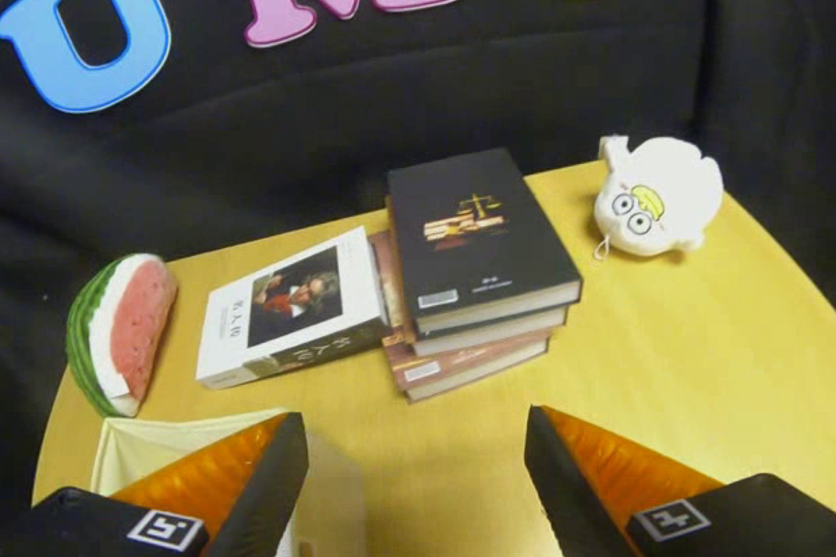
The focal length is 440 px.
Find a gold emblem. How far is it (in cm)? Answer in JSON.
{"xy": [466, 225], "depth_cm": 48.3}
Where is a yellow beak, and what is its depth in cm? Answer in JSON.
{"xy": [655, 198], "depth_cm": 49.1}
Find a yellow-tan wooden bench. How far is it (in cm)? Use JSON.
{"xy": [701, 378], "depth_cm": 38.4}
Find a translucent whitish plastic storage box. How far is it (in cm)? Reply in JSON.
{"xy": [335, 540], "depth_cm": 27.6}
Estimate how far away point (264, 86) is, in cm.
63.9
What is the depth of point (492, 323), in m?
0.419
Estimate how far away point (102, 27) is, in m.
0.485
